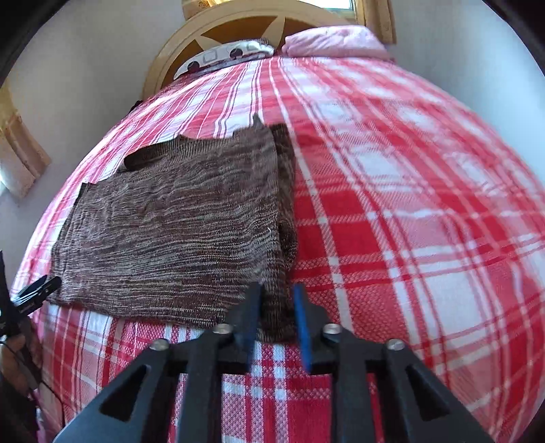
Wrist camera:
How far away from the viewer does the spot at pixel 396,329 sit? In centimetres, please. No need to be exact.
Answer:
10
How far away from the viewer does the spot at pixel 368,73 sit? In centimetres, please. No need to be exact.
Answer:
48
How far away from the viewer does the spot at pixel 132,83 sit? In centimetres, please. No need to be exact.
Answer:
113
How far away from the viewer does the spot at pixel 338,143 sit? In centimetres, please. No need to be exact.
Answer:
23
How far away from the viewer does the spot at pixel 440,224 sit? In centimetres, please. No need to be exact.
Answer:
14
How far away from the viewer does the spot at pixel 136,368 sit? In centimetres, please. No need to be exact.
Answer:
5
